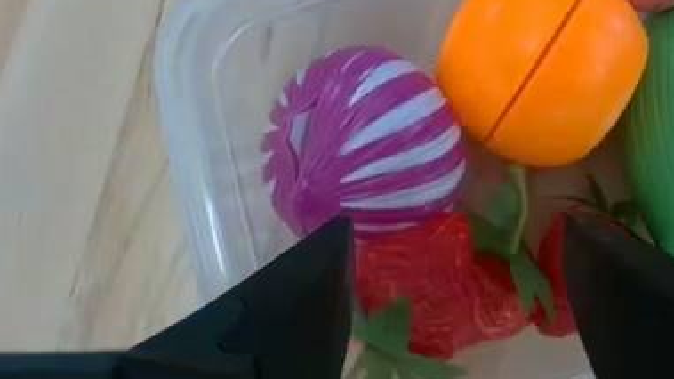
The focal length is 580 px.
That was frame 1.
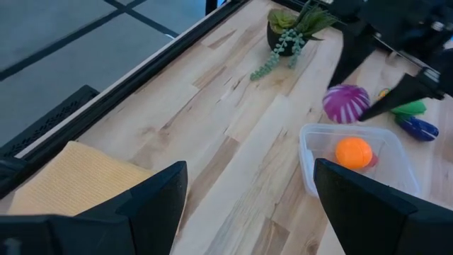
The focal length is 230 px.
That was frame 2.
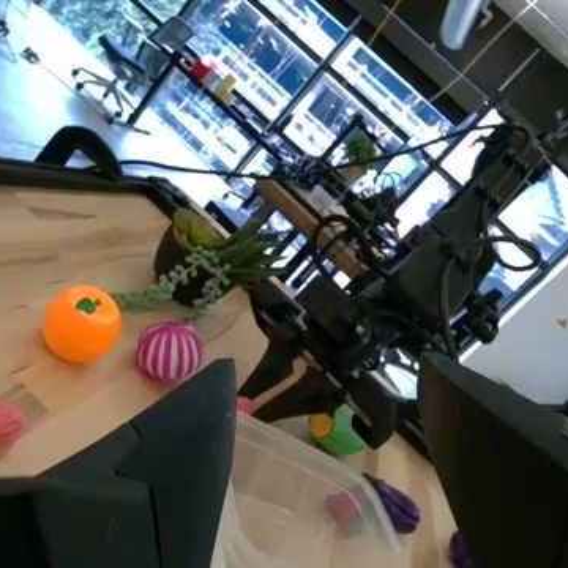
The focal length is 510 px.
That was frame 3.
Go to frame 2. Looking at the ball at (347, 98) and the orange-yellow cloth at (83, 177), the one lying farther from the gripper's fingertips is the orange-yellow cloth.
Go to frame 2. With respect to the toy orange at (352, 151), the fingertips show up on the left side of the frame.
